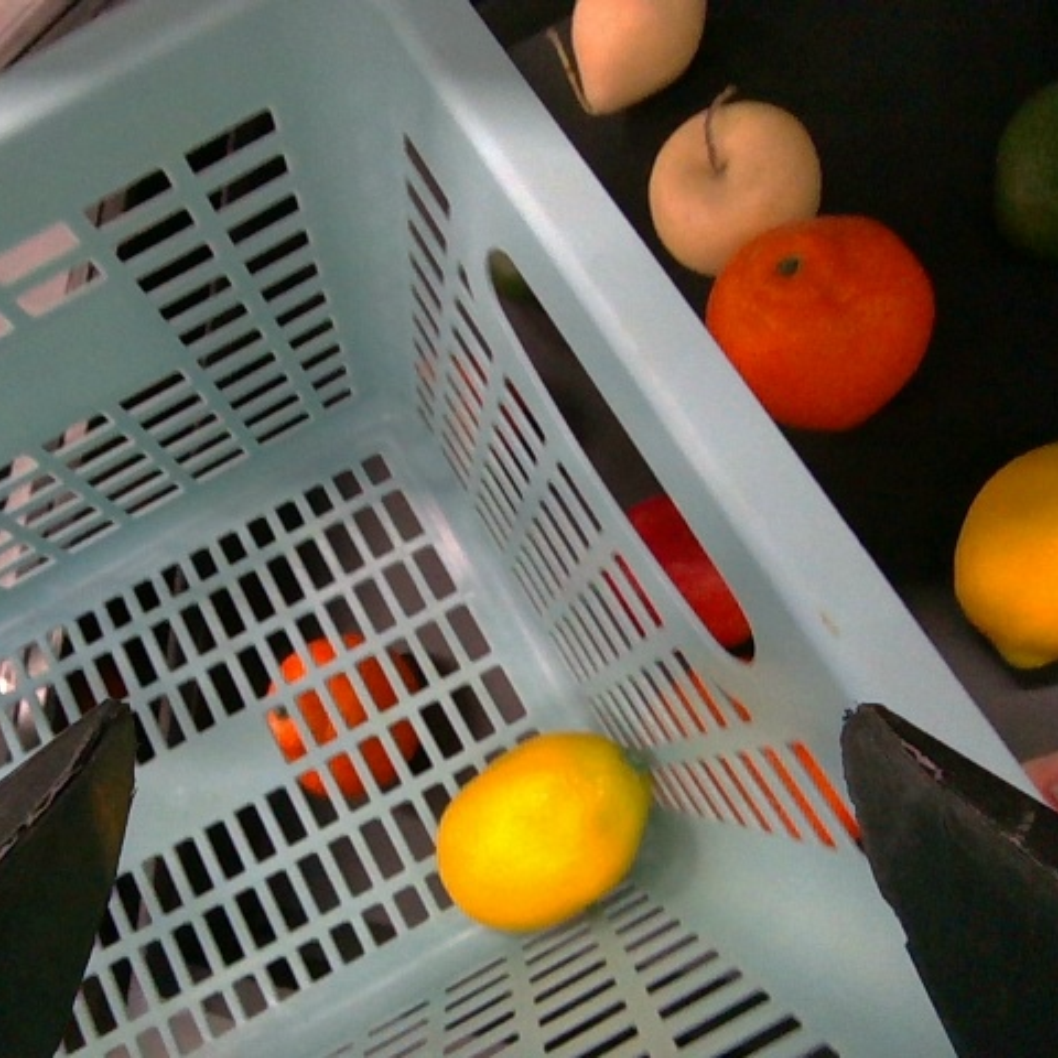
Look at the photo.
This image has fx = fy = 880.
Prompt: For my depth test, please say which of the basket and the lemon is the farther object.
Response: In terms of distance to the camera, between the basket and the lemon the larger belongs to the lemon.

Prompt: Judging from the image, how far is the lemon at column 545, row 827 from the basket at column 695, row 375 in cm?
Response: Taking depth into account, the lemon and the basket are 17.4 centimeters apart.

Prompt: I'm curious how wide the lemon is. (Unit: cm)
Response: Measured across, the lemon comes to 7.7 centimeters.

